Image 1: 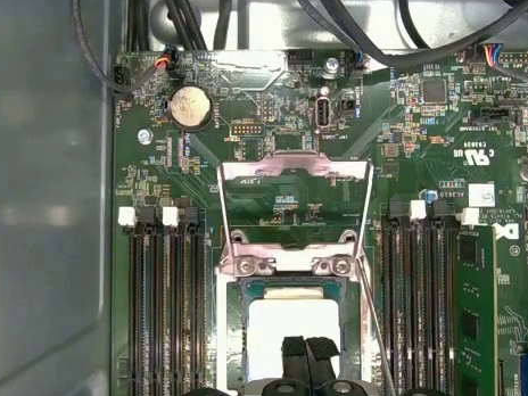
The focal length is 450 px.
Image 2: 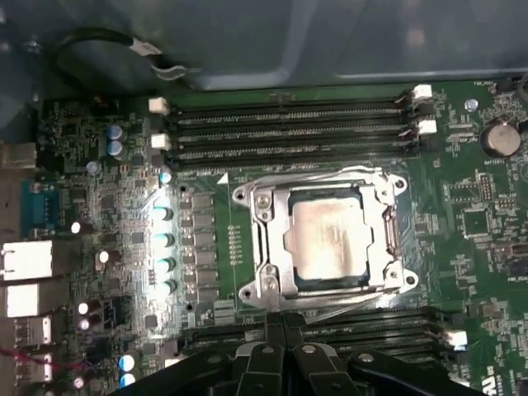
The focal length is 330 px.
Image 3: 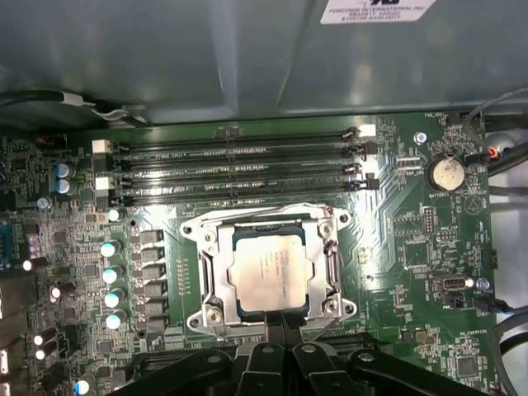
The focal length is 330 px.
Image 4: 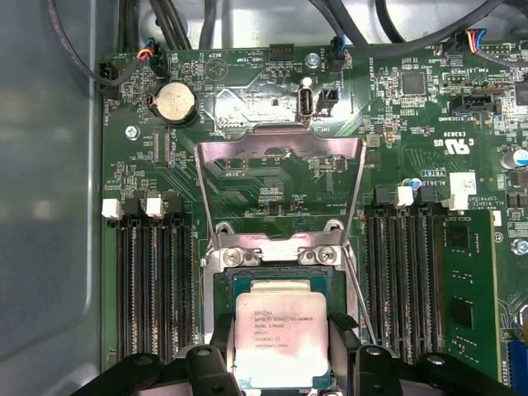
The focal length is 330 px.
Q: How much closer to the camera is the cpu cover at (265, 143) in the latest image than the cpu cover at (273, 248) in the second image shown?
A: 65 millimeters.
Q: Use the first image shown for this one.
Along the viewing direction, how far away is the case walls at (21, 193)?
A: Around 156 millimeters.
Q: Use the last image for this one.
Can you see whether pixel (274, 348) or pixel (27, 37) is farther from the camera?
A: Pixel (274, 348).
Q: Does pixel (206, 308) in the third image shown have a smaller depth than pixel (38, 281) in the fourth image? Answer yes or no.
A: No.
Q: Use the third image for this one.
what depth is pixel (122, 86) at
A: Around 145 millimeters.
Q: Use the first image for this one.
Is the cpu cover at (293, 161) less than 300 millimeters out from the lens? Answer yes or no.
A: Yes.
